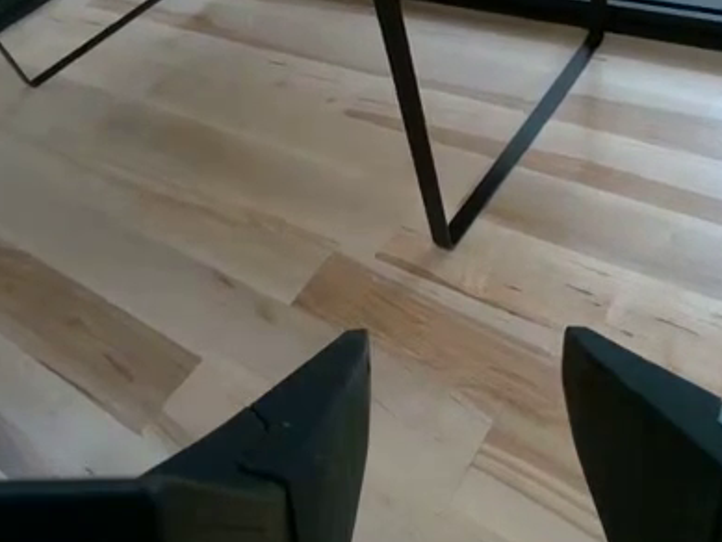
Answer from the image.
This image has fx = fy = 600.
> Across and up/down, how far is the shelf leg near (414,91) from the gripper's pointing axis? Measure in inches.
left by 0.5 in and up by 1.2 in
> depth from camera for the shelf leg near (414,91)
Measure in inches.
9.2 in
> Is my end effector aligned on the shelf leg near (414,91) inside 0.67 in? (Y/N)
N
